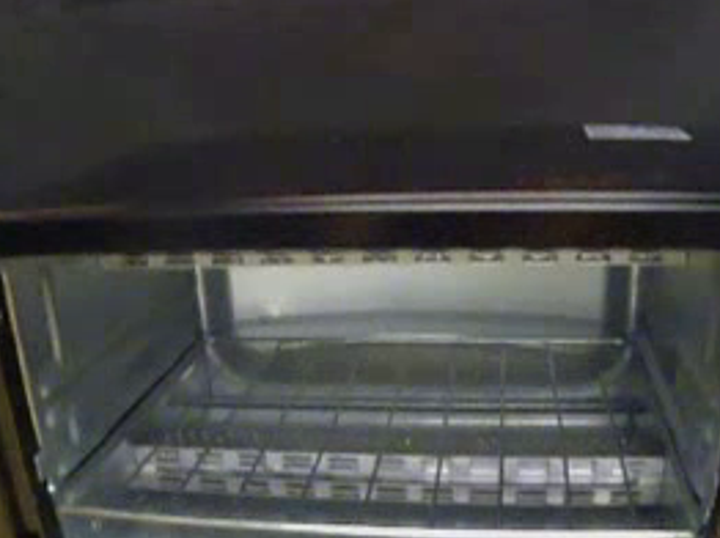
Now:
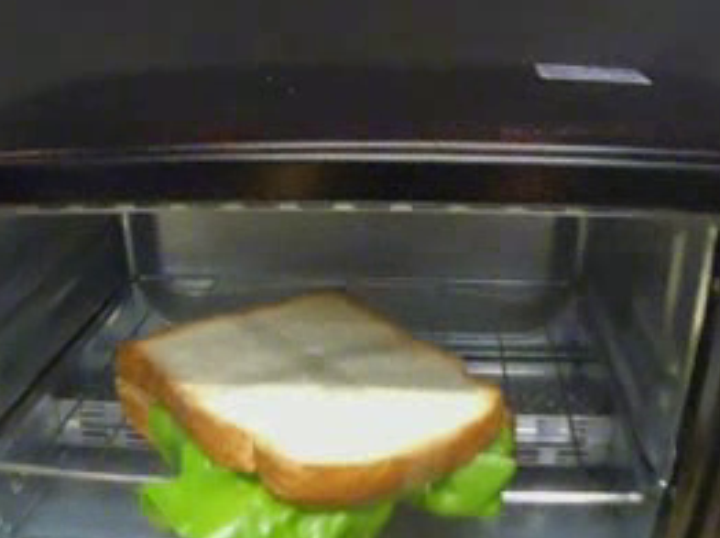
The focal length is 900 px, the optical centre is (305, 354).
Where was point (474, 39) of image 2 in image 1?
[525, 105]
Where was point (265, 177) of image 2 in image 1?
[330, 226]
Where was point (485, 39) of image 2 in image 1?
[536, 105]
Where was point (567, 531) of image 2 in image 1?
out of view
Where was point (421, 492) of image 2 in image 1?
moved
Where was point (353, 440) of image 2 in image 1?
moved
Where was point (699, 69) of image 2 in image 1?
out of view
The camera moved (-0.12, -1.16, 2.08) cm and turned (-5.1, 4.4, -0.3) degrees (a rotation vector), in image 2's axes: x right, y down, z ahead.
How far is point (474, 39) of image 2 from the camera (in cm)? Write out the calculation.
In image 1: (525, 105)
Lens distortion: too large to triangulate
Depth ≈ 62.4 cm
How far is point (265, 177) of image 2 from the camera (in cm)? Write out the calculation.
In image 1: (330, 226)
Lens distortion: too large to triangulate
Depth ≈ 22.1 cm
